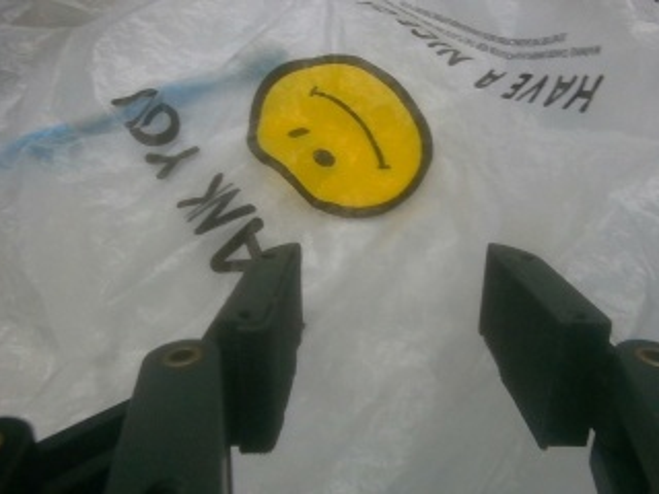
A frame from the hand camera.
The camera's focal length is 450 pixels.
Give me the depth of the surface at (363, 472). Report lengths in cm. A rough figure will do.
About 15 cm.
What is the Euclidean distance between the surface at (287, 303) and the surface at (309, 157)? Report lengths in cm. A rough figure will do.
About 16 cm.
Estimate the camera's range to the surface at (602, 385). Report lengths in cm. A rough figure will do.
About 7 cm.
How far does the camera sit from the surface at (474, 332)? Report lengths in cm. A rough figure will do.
About 18 cm.
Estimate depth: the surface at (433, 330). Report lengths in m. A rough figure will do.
About 0.18 m.
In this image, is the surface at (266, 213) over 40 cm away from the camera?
No.
